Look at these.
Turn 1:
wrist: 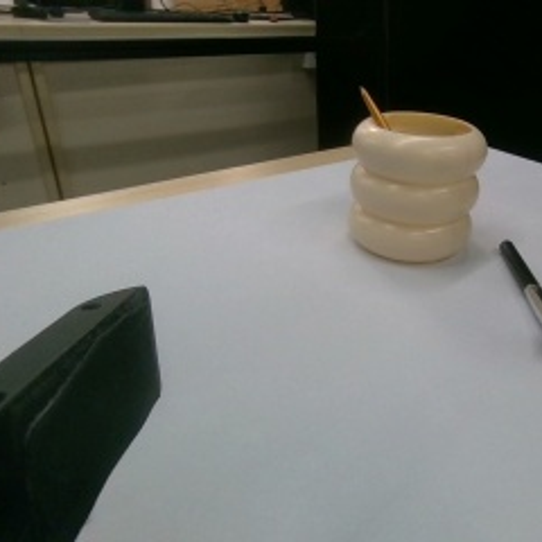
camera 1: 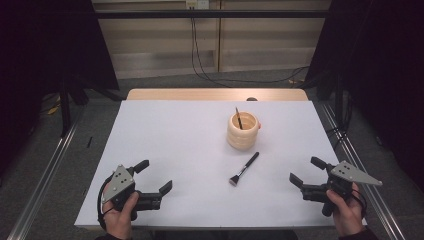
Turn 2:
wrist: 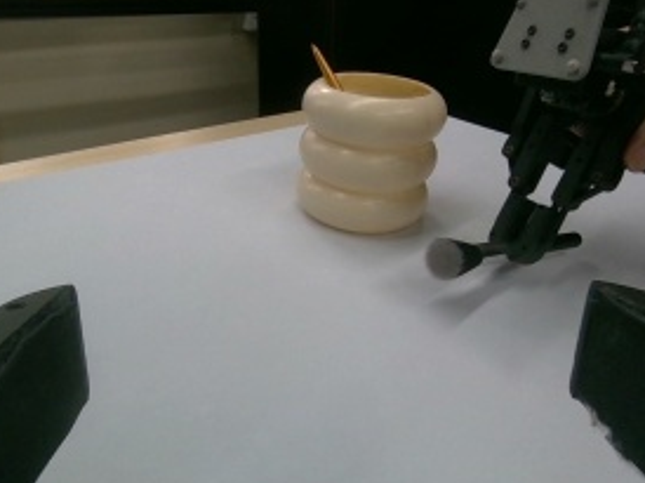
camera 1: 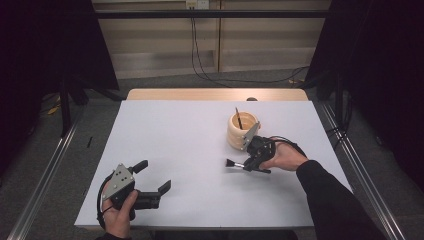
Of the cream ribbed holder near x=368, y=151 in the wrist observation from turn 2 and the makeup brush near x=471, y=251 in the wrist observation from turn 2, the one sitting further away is the cream ribbed holder.
